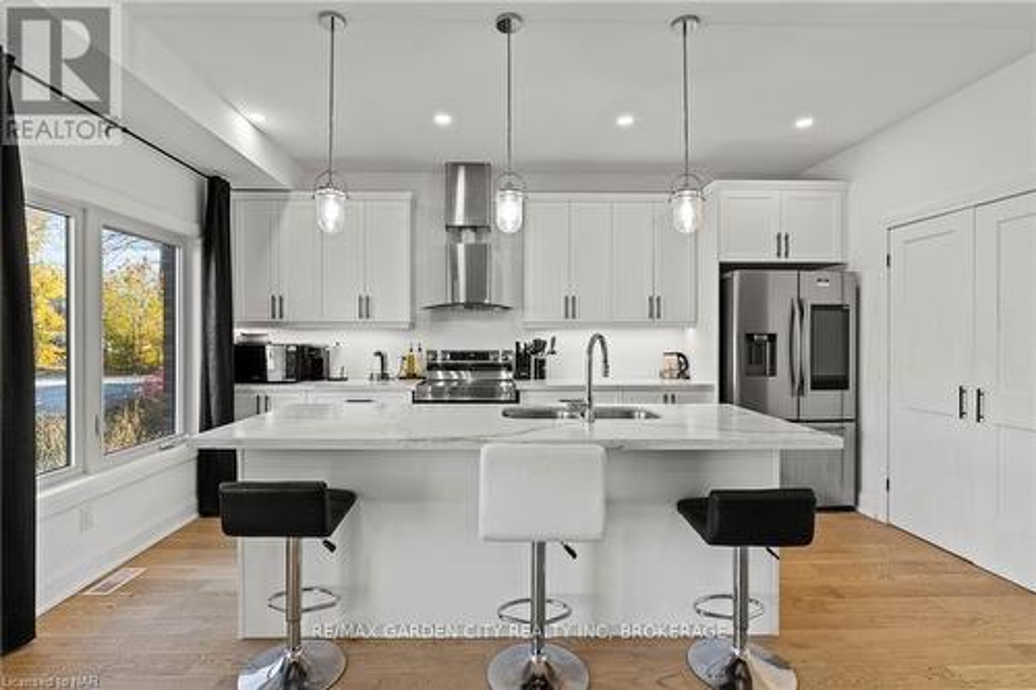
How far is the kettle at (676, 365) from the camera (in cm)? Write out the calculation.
Opposite edges: (661, 365), (690, 365)
Real span ≈ 24.9 cm
Apparent span = 690 - 661 = 29 px
Focal length ≈ 610 px
Distance from the camera = focal length × real span / apparent span = 610 × 24.9 / 29 = 523.8 cm
